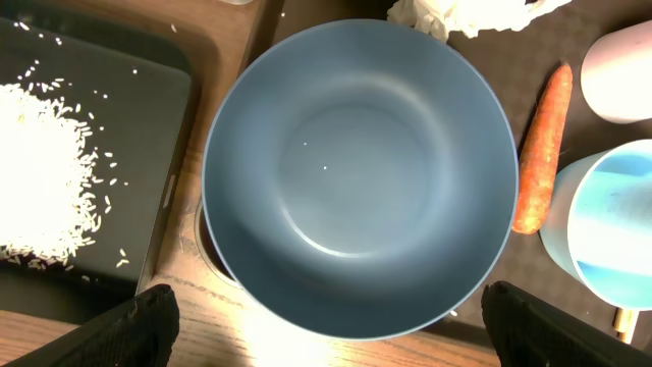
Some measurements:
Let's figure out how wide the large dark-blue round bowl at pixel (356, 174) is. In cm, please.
approximately 20.1 cm
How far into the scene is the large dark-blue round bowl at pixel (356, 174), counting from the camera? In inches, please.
approximately 9.9 in
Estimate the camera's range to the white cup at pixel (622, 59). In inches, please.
approximately 9.3 in
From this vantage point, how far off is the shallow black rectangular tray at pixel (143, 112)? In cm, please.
approximately 23.8 cm
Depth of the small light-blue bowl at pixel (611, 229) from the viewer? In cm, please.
approximately 21.6 cm
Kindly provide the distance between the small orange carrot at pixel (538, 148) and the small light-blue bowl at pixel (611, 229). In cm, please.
approximately 7.1 cm
